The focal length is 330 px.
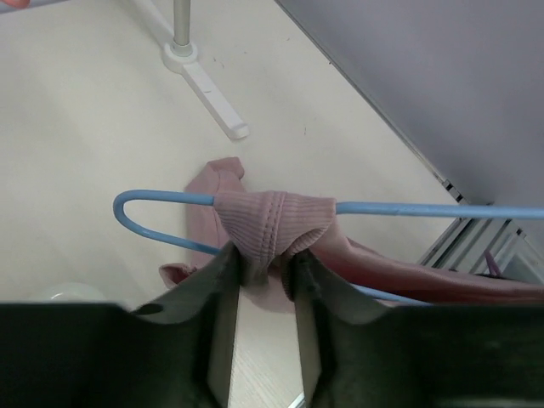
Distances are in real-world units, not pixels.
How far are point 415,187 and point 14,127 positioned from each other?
0.648m

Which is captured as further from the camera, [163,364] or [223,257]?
[223,257]

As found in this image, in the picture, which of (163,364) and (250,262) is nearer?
(163,364)

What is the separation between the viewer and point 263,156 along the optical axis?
544 millimetres

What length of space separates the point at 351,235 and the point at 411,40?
401mm

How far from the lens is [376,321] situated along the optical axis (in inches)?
1.64

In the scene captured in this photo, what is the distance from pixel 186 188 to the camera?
1.562 ft

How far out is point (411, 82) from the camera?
670mm

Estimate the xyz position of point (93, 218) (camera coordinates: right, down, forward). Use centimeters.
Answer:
(-23.3, 1.5, 42.6)

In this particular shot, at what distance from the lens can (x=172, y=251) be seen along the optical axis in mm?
441

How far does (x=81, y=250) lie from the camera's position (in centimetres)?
40.7

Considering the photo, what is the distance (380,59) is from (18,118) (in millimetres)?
651

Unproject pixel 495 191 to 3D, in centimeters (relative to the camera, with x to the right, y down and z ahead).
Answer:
(44.8, -3.1, 66.0)

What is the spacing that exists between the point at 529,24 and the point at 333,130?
12.90 inches

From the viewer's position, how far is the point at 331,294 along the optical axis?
0.087 metres

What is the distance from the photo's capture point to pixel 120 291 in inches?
15.86

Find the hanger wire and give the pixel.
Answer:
[408, 208]

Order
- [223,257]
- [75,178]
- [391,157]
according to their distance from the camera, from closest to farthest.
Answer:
[223,257] < [75,178] < [391,157]
